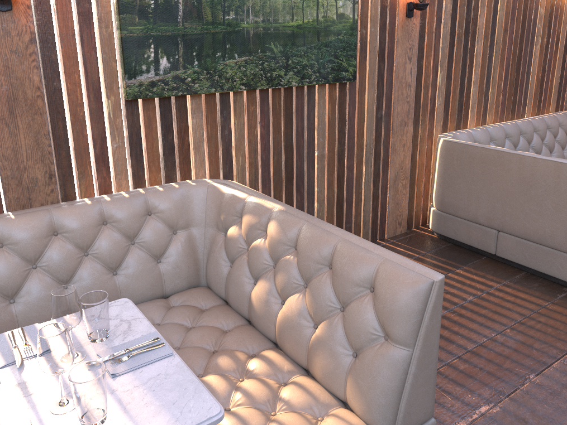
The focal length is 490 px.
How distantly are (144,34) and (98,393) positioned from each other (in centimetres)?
188

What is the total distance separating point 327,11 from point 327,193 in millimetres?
1292

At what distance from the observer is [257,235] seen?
2.47 meters

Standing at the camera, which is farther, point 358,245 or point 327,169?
point 327,169

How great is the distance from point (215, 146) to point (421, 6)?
1.87 metres

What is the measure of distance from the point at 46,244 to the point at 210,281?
0.86m

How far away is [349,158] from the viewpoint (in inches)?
147

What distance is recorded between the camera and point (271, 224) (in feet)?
7.78

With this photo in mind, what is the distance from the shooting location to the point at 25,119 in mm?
2389

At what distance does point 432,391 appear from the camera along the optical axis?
189cm

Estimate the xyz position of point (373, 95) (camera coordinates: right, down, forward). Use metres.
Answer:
(0.69, -0.89, 3.70)

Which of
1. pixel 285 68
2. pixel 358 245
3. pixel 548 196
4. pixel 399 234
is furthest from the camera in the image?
pixel 399 234

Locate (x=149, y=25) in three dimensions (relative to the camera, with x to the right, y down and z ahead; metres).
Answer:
(-0.71, -0.98, 2.54)

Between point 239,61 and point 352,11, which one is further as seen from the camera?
point 352,11

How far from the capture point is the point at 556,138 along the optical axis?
502cm

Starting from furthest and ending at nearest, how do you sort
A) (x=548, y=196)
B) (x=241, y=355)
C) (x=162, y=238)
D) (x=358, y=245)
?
(x=548, y=196) → (x=162, y=238) → (x=241, y=355) → (x=358, y=245)

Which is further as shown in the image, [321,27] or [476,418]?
[321,27]

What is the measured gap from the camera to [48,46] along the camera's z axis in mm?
2361

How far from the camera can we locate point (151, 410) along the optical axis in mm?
1406

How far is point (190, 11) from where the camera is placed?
264 cm

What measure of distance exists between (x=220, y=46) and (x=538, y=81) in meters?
3.70

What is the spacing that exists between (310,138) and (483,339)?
1670 mm

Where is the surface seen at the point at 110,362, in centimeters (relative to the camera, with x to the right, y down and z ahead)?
(-54, 47, 159)
